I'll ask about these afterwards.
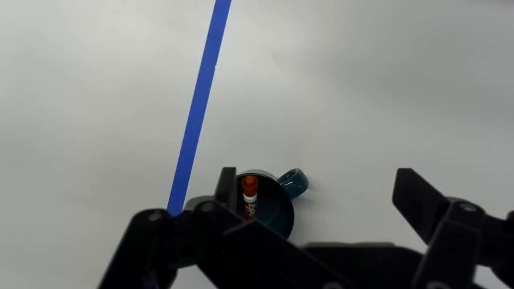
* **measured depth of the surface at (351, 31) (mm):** 439
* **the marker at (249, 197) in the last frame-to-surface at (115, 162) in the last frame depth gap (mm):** 99
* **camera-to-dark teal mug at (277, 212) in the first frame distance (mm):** 403
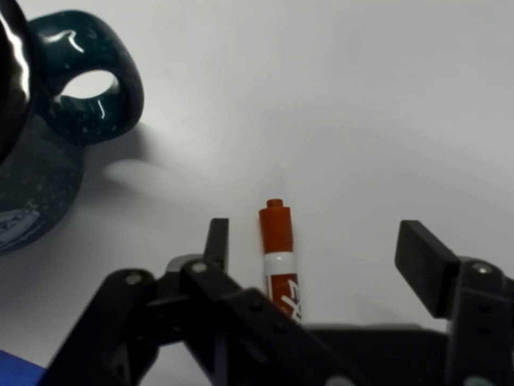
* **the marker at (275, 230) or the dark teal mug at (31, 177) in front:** dark teal mug
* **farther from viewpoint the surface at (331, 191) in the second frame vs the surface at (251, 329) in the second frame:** surface at (331, 191) in the second frame
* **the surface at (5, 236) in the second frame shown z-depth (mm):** 161
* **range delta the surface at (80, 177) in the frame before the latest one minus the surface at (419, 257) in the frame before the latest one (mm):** 371
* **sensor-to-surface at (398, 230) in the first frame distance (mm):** 446
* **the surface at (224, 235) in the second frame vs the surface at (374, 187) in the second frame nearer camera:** surface at (224, 235) in the second frame
